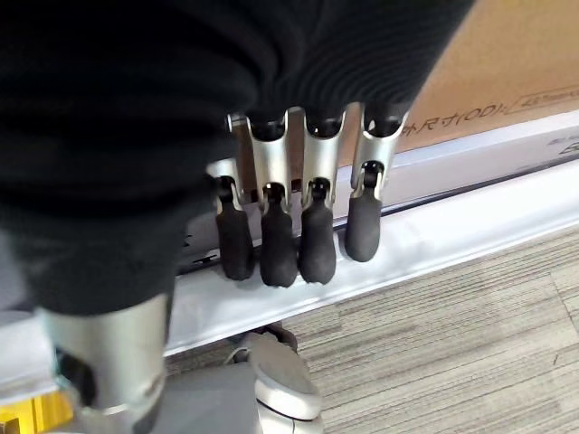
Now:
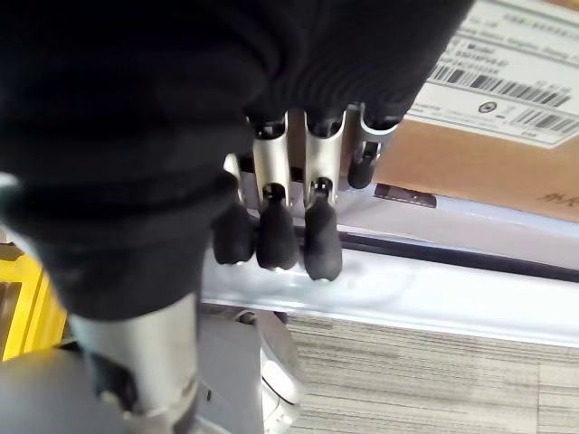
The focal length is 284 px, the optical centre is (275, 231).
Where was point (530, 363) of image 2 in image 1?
[541, 277]
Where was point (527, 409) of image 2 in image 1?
[560, 320]
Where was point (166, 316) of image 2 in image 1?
on the gripper
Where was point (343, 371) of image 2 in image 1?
[370, 364]
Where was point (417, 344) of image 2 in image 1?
[428, 307]
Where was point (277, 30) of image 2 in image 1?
on the gripper
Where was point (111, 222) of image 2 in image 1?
on the gripper
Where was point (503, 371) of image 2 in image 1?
[519, 295]
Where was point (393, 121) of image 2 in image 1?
on the gripper
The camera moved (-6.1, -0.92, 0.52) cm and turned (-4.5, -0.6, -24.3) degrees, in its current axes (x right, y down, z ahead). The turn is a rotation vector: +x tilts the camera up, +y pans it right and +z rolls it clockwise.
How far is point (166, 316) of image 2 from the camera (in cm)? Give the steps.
Match in image 1: it moves with the camera, so can't triangulate
Depth ≈ 6.2 cm
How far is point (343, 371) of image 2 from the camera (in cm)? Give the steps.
Match in image 1: (370, 364)
Lens distortion: small
Corrected for the turn = (370, 364) rotated by (4.5, 0.6, 24.3) degrees = (313, 365)
Disparity in x = 313 - 343 = -30 px
Pixels from centre = 313 - 275 = 38 px
Depth = (focal length × move right - pixels from centre × move ahead) / disparity = (284 × (-6.1) - 38 × 0.52) / (-30) = (-1732.4 - 19.76) / (-30) = -1752.16 / (-30) = 58.4 cm
